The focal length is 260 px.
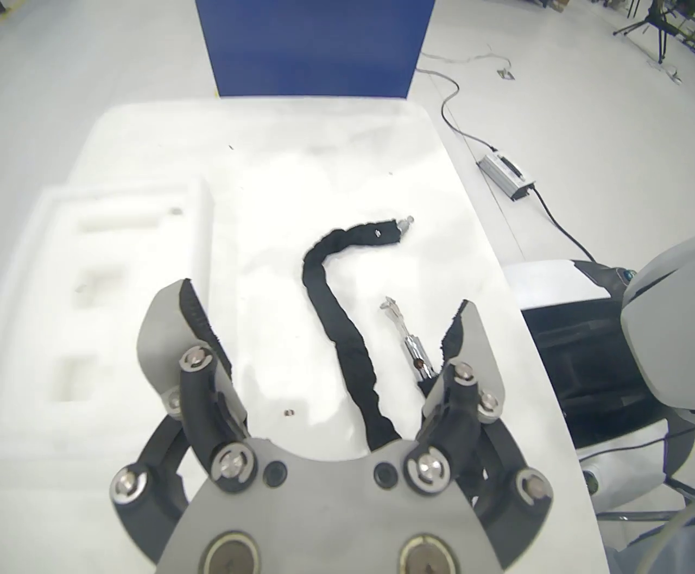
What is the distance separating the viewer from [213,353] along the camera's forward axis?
0.277 ft

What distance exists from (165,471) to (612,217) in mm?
2016

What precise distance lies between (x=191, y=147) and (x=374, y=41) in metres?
0.385

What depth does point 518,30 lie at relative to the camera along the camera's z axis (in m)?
2.268

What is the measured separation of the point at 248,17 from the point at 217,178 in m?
0.302

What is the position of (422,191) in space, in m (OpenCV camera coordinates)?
(0.138, -0.154, 0.394)

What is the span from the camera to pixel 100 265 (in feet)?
0.887

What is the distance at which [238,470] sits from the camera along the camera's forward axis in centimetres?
5.7

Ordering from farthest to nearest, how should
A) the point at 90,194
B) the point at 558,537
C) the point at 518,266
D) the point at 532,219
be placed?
the point at 532,219 → the point at 518,266 → the point at 90,194 → the point at 558,537

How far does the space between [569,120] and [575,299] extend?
74.13 inches

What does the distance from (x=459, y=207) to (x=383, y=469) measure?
0.408 meters

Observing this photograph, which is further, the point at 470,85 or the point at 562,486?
the point at 470,85

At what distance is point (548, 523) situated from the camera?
0.219 m

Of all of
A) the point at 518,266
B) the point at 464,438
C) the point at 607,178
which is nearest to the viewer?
the point at 464,438

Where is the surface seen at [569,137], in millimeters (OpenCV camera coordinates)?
(1543, -998, 1562)

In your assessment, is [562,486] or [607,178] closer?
[562,486]

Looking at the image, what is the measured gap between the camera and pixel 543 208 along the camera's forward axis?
49.81 inches

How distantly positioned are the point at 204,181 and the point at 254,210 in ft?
0.249

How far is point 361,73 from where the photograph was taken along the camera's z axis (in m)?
0.501

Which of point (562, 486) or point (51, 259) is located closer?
point (562, 486)

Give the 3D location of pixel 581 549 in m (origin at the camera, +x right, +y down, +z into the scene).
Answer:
(0.237, 0.245, 0.208)

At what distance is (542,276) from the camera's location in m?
0.667

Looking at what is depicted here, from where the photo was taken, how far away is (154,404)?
0.692 ft
